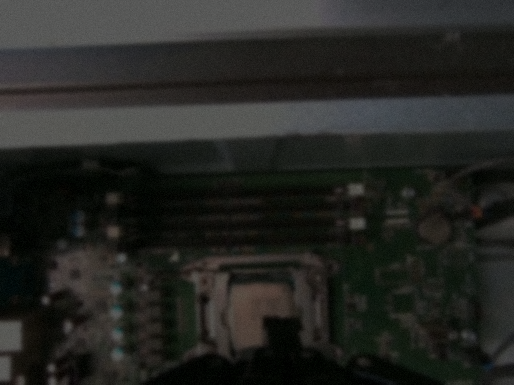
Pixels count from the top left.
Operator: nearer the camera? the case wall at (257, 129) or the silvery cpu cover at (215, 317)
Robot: the case wall
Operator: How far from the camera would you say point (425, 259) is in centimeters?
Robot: 20.7 cm
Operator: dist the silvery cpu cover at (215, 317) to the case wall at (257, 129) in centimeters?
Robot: 16.6 cm
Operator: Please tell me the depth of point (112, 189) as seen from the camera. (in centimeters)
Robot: 20.8 cm
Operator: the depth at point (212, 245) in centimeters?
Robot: 20.7 cm
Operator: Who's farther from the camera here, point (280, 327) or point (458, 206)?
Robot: point (458, 206)
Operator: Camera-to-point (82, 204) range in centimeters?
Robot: 20.8 cm
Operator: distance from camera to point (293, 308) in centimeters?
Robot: 20.0 cm
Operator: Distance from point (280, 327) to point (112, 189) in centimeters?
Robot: 14.3 cm
